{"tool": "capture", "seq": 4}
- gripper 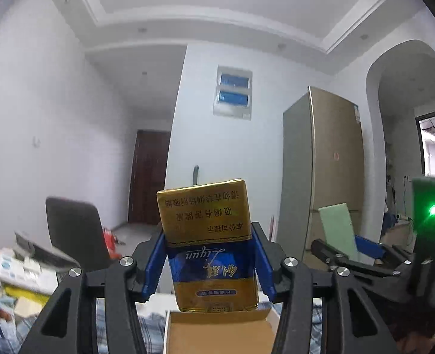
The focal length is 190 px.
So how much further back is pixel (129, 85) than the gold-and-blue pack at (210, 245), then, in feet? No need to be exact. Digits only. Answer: 8
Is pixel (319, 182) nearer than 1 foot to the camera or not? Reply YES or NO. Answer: NO
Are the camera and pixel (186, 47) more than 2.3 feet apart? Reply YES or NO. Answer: YES
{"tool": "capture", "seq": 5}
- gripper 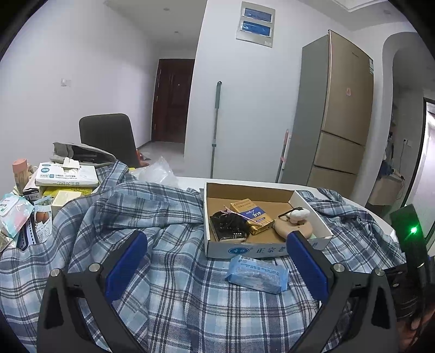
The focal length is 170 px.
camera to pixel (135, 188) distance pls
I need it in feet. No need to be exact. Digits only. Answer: 1
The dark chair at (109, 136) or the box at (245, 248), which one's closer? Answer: box
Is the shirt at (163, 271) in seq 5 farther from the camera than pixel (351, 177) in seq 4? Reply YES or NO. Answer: NO
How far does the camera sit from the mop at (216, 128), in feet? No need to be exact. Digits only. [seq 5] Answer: 5
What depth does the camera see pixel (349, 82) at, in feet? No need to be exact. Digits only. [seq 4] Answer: 5
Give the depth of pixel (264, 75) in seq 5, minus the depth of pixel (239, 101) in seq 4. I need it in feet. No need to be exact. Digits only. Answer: -1
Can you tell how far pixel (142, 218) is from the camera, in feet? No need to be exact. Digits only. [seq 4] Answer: 13
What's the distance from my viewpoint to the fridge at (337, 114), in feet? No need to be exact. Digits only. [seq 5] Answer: 3
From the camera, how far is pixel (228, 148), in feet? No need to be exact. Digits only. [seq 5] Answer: 5
